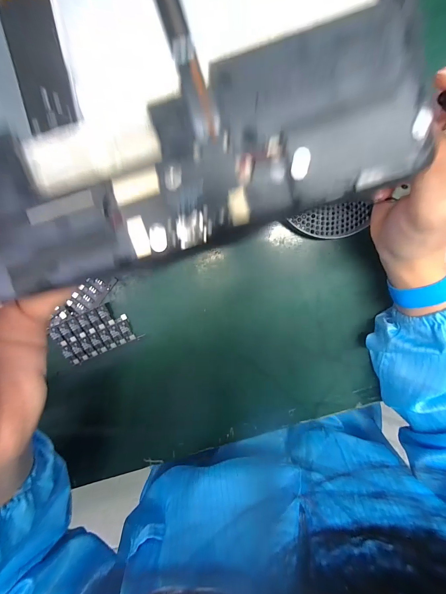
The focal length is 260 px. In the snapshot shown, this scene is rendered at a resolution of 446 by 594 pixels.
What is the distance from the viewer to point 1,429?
122 millimetres

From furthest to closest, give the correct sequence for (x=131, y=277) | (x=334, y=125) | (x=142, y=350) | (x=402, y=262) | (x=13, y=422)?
1. (x=142, y=350)
2. (x=131, y=277)
3. (x=402, y=262)
4. (x=13, y=422)
5. (x=334, y=125)

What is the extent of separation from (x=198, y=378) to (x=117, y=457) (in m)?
0.139

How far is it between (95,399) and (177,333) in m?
0.136

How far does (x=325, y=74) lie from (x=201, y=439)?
1.145ft

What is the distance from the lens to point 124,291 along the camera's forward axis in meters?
0.292

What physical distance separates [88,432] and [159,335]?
150 millimetres

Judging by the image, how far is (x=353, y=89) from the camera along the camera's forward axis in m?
0.074

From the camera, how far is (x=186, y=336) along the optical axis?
32.4 centimetres

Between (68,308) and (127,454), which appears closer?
(68,308)

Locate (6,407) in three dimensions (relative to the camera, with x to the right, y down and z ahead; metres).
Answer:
(-0.101, 0.052, 0.123)

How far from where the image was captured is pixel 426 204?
16.2cm

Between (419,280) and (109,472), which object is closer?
(419,280)

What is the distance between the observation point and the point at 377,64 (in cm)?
7.3

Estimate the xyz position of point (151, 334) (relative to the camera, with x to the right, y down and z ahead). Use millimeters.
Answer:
(-84, 44, 312)

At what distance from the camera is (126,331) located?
0.973ft

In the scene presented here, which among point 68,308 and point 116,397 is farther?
point 116,397

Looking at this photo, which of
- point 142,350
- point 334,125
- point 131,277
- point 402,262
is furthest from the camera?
point 142,350

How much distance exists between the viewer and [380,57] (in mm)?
72

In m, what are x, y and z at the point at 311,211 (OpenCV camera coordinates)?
(0.089, -0.086, 0.266)

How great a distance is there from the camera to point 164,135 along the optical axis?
7.4 centimetres

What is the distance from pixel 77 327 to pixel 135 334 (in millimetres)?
63

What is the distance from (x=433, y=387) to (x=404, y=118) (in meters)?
0.248
